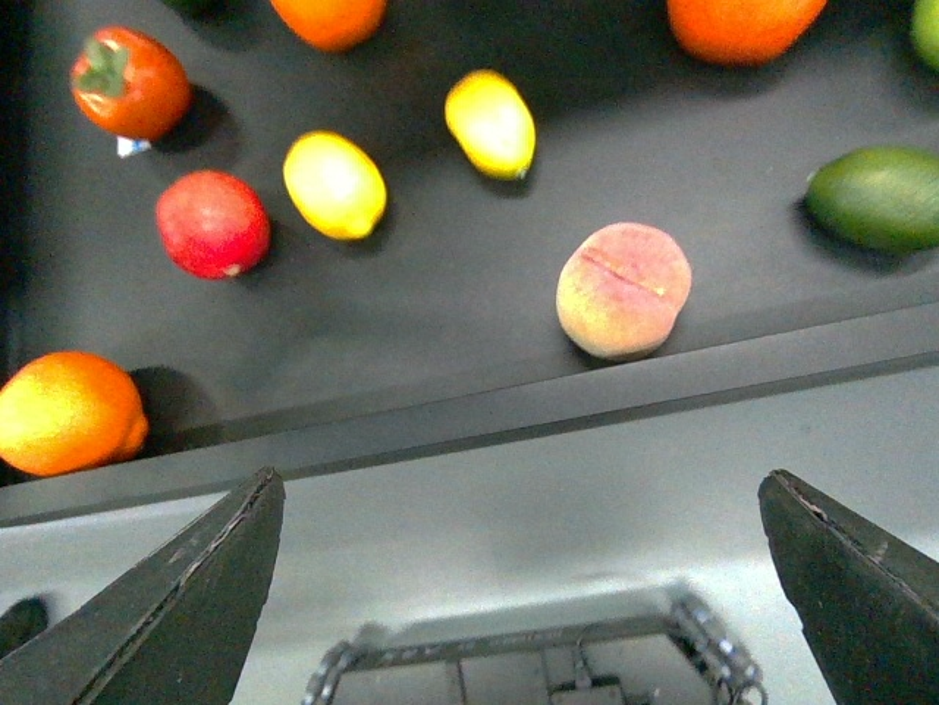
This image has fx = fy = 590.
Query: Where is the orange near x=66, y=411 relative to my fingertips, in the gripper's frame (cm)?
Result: Move the gripper 29.4 cm left, 16.7 cm down and 25.9 cm forward.
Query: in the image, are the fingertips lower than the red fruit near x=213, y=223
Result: Yes.
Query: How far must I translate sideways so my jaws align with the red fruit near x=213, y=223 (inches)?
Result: Approximately 7.5 in left.
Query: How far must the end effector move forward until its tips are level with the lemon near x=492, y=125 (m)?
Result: 0.351 m forward.
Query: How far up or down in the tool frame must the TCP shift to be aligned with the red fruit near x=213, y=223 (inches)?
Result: You'd move 2.1 in down.
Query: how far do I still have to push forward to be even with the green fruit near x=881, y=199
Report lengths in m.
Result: About 0.256 m along the axis.
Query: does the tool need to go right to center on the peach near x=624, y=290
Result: yes
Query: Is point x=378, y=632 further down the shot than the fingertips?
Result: Yes.
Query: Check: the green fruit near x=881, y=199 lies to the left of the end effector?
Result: no
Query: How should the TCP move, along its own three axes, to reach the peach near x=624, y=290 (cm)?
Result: Measured from the fingertips in the gripper's own frame, the peach near x=624, y=290 lies 8.1 cm right, 6.6 cm down and 24.0 cm forward.
